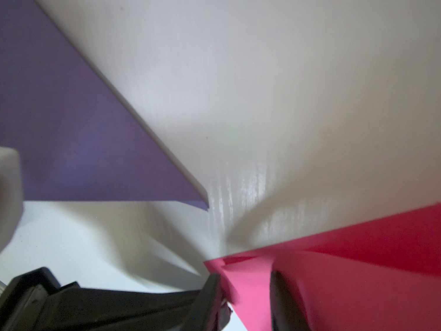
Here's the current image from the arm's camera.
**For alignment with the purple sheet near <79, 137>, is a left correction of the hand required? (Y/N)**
Y

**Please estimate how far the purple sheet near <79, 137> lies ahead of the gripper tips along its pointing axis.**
0.030 metres

